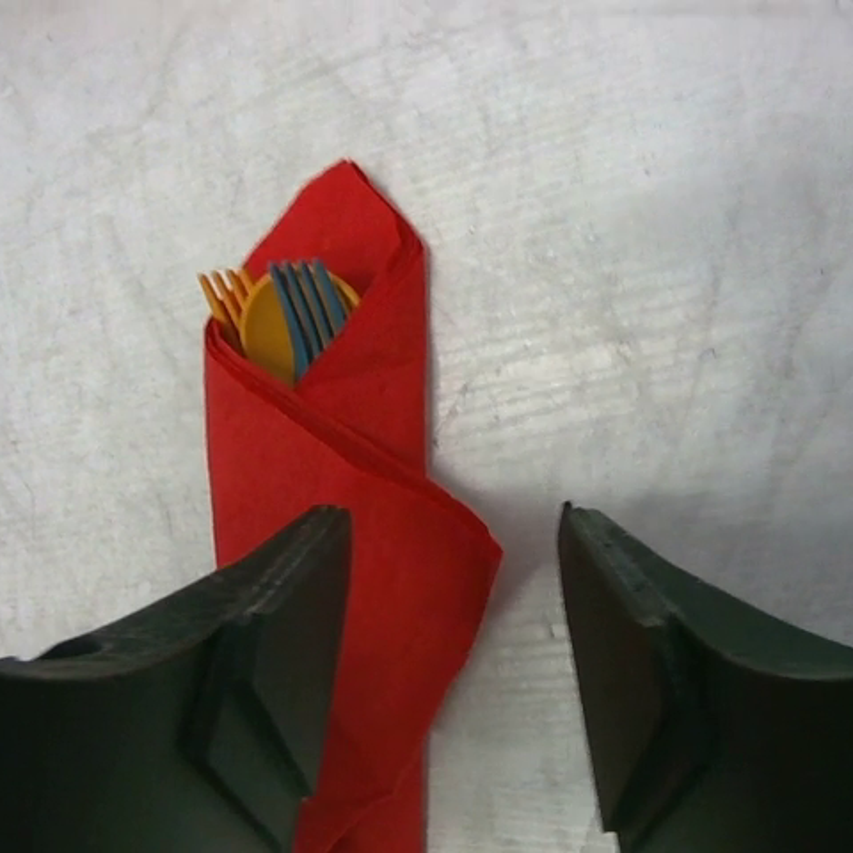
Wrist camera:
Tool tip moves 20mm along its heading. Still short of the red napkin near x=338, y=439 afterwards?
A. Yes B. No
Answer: A
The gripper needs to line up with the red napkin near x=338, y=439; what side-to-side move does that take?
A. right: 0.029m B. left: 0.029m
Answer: B
